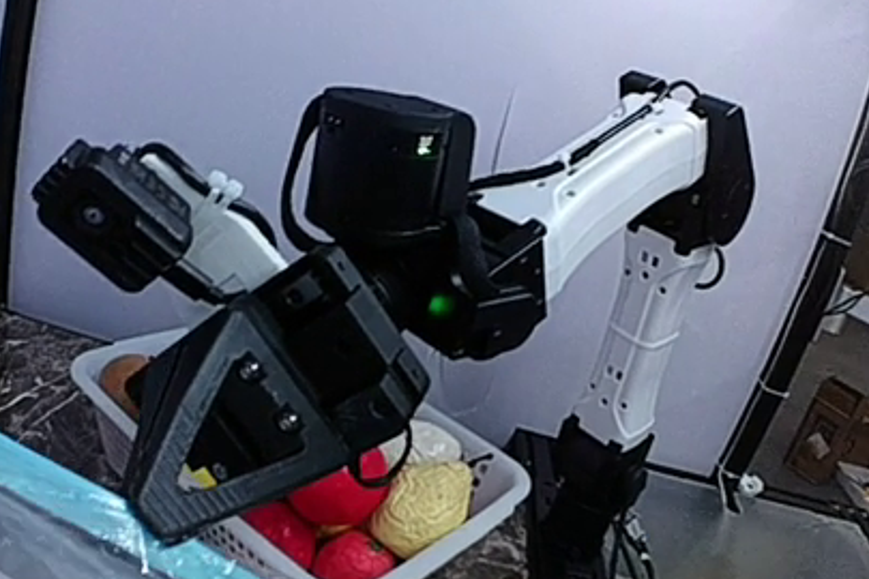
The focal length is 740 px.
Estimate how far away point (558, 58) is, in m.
0.73
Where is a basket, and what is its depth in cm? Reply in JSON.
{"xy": [503, 485], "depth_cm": 62.0}
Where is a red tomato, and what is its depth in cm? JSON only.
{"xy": [335, 498], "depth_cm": 51.8}
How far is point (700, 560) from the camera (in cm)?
71.4
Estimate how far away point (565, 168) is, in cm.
41.3
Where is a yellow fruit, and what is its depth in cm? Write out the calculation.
Position in the image: (428, 502)
Edges: (395, 553), (455, 462)
Apparent size = √((455 − 395)² + (553 − 462)²) = 109 px
Actual size ≈ 8.2 cm
Depth = focal length × actual size / apparent size = 740 × 8.2 / 109 = 55.7 cm
